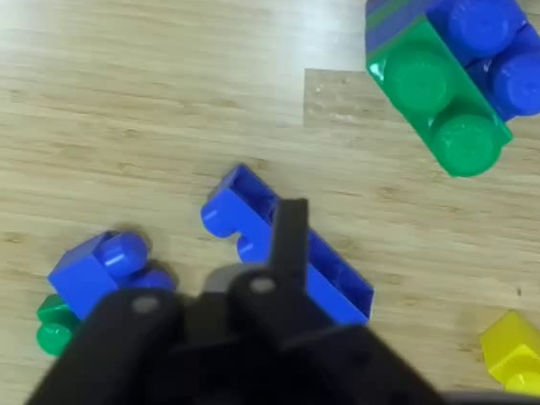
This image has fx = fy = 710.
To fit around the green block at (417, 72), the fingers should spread 0.030 m.
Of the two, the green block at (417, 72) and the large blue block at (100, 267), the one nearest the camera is the green block.
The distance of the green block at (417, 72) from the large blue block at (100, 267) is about 0.272 m.
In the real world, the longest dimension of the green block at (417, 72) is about 0.064 m.
